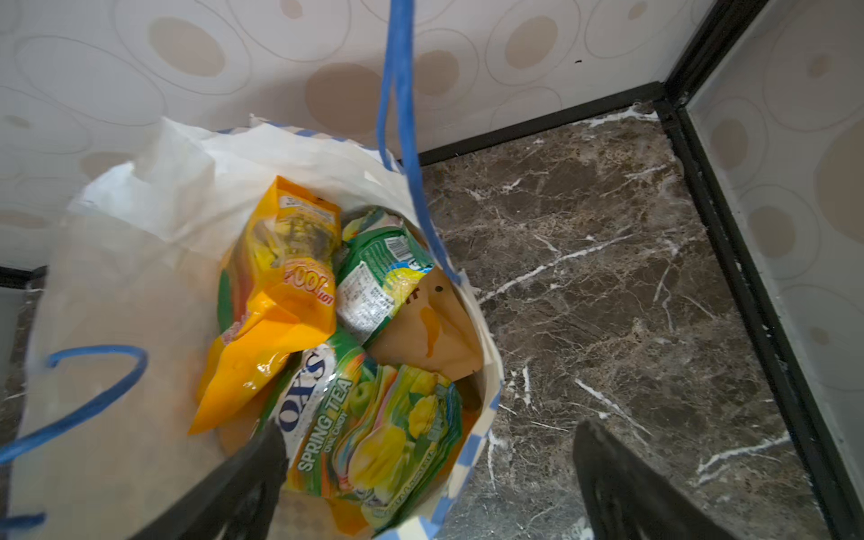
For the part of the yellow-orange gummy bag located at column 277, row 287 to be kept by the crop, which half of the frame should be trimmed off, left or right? Right
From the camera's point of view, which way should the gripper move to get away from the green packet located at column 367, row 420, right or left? Right
